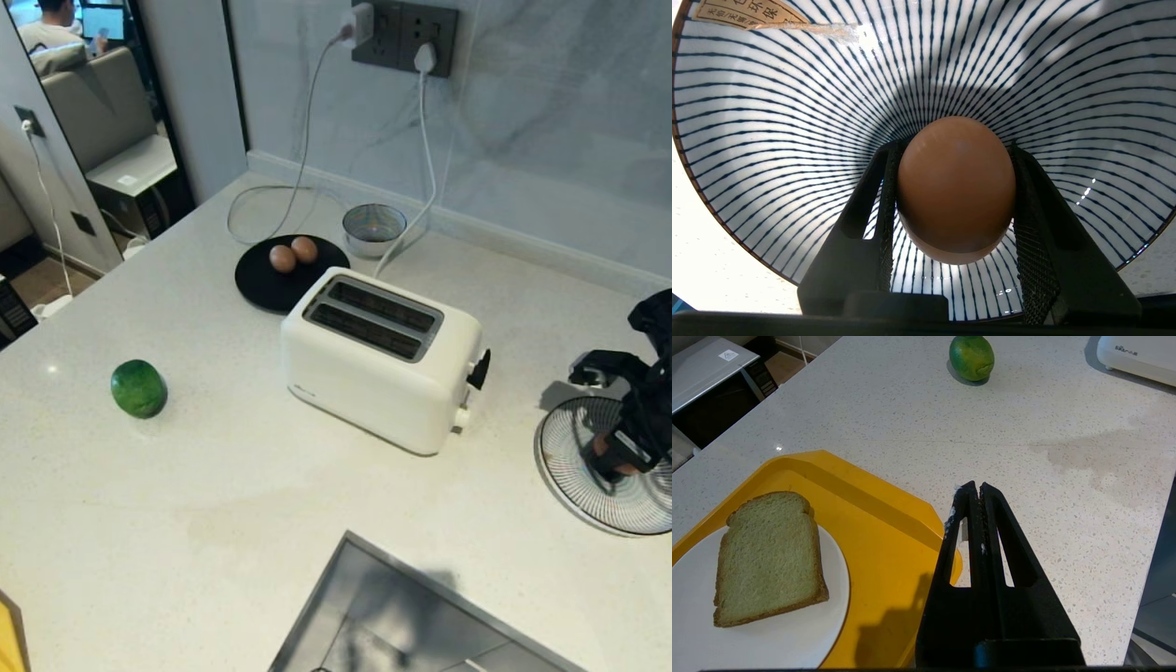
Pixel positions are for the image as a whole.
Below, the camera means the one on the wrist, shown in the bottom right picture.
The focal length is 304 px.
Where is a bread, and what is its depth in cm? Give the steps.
Pixel: (768, 556)
Edges: (717, 564), (820, 549)
Span in the image = √((820 − 717)² + (564 − 549)²) = 104 px
Actual span ≈ 11.0 cm
Distance from the camera = focal length × actual span / span in the image = 304 × 11.0 / 104 = 32.2 cm
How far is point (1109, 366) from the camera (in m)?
0.50
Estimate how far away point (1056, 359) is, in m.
0.53
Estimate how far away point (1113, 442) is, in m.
0.44
